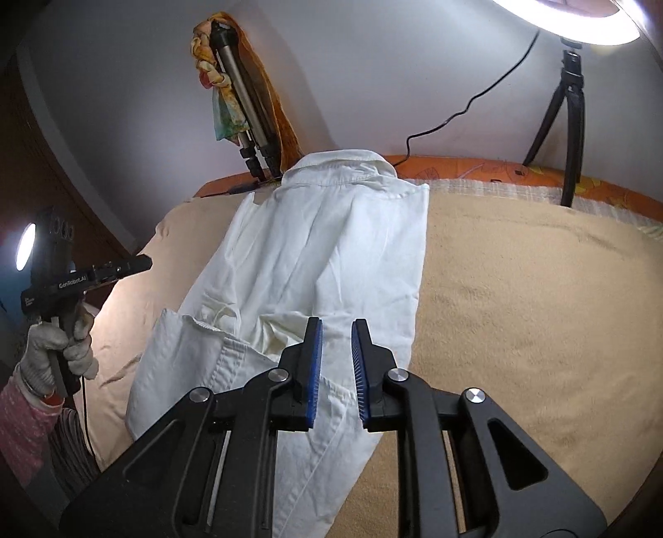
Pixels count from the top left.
The point at (x=222, y=173) — depth (cm)? Leave out the unit.
54.5
How far are the point at (x=222, y=173) and the point at (x=414, y=140) from each other (cm)? Leave out the unit.
44.2
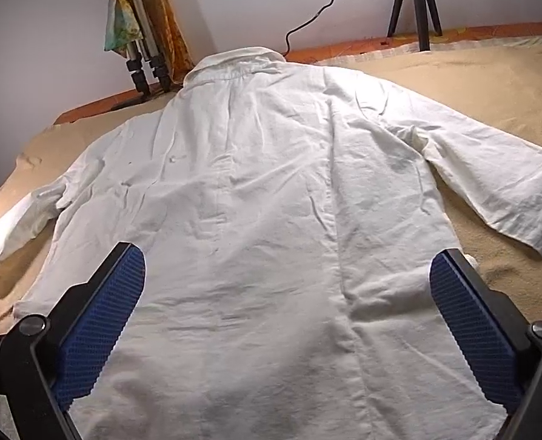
The point at (x=68, y=217) — depth (cm)? Leave out the unit.
40.9
How far are the point at (x=290, y=385) and the point at (x=493, y=253) from each other (cm)? Leave out the unit.
18.6
